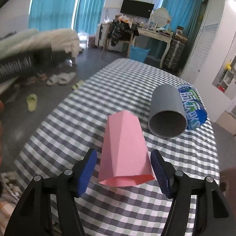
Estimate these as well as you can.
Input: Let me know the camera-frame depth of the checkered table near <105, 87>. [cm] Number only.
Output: 28.5
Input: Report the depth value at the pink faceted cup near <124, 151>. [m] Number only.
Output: 0.106
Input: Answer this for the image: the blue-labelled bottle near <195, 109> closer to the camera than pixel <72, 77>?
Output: Yes.
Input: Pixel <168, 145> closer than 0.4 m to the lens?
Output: Yes.
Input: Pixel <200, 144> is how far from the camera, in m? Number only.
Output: 0.201
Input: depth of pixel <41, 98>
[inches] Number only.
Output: 36.4
